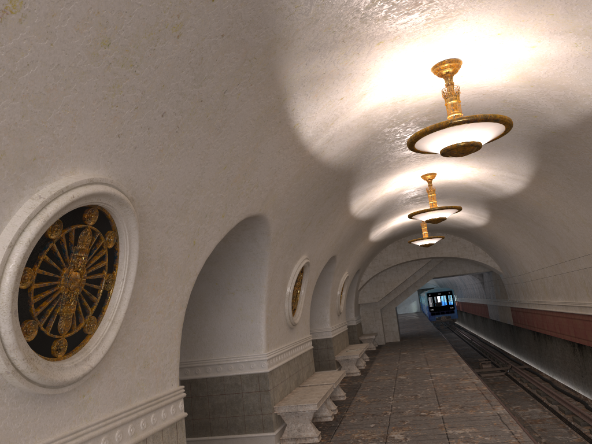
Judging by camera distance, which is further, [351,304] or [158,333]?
[351,304]

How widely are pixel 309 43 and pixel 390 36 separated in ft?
2.85

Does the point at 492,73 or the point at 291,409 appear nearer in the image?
the point at 492,73

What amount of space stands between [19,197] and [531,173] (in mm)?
8180

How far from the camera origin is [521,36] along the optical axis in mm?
4642

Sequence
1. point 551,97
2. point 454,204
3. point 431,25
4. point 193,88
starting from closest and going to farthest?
point 193,88, point 431,25, point 551,97, point 454,204

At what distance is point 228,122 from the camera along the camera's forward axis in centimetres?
394

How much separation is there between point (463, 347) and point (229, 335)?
73.2ft

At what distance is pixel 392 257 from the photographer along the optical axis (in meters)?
19.2

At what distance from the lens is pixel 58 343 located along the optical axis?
9.39ft

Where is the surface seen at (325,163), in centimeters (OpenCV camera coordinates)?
(37, -74, 647)

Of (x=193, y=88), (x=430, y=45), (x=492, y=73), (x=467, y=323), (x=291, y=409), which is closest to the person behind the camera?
(x=193, y=88)

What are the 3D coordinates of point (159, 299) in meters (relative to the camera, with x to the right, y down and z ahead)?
(-1.07, 0.61, 4.03)

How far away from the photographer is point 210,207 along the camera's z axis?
4467 millimetres

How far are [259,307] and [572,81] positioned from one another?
4610 millimetres

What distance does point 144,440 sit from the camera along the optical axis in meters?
3.70

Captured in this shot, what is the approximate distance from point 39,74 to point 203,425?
5.91 metres

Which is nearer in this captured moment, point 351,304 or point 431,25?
point 431,25

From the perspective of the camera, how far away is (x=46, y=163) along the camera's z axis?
8.26 feet

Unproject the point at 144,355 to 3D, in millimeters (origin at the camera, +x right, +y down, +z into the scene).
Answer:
(-1133, 999, 3843)

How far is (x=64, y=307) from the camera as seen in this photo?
9.44 ft

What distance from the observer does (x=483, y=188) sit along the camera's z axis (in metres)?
10.7

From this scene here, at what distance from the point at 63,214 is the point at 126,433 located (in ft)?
5.60
